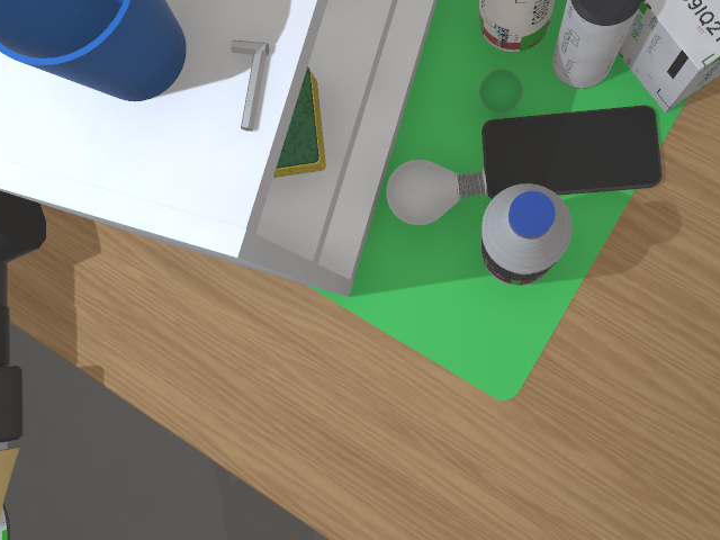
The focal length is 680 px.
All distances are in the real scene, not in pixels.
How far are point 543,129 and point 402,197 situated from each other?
0.150 m

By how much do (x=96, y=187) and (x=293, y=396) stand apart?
1.074 ft

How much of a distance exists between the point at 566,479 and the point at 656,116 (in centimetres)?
33.6

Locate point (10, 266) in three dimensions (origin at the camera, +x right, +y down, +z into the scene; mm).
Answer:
(-353, -4, 706)

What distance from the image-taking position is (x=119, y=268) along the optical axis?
0.685m

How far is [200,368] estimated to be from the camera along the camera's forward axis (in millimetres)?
659

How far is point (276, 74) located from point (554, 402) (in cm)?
39.1

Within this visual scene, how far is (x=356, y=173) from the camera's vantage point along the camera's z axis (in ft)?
2.086

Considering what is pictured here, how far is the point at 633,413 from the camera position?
586 millimetres

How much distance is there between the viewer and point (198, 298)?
0.667 meters

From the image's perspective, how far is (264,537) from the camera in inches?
55.91

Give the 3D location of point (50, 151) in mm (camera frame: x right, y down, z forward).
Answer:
(-167, -64, 375)

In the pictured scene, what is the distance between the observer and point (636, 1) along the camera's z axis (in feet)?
1.607

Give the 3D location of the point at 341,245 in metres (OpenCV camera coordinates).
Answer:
(-0.017, -0.022, 0.631)

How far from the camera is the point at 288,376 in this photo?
2.112 ft

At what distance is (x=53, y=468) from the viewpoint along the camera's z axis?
1517 mm

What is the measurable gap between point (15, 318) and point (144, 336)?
139 mm
